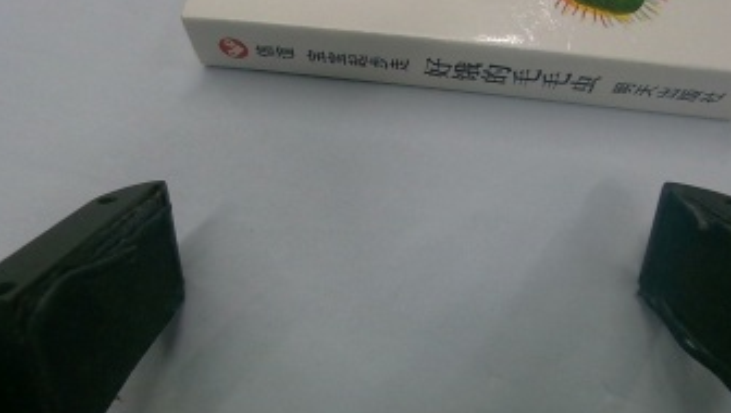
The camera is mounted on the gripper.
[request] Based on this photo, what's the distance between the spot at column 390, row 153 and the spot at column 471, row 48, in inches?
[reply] about 1 inch
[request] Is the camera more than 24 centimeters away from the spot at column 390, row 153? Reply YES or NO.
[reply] NO
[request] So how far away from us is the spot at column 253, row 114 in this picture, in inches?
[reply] about 4 inches
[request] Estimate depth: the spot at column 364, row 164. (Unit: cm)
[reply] about 11 centimeters
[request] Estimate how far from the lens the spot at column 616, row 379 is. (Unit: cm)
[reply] about 9 centimeters
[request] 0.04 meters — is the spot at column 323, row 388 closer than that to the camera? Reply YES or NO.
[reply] NO
